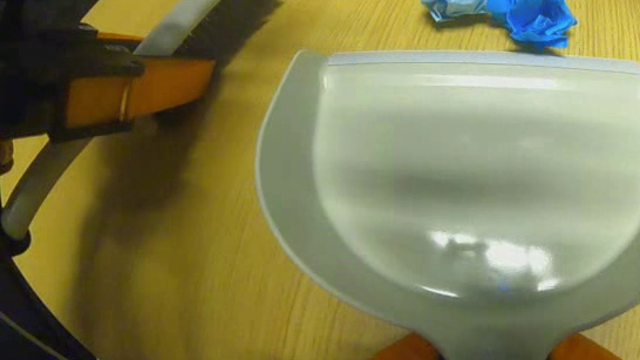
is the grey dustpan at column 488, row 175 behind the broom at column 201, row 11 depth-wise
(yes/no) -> No.
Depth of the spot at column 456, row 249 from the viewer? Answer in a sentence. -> Seen from the camera, the spot at column 456, row 249 lies at a depth of 15 centimeters.
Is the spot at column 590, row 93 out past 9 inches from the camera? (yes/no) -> No.
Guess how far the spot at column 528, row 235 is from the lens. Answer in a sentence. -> Relative to the camera, the spot at column 528, row 235 sits at a depth of 13 centimeters.
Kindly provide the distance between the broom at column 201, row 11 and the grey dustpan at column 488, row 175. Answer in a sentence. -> Between the broom at column 201, row 11 and the grey dustpan at column 488, row 175, the distance is 20 centimeters.
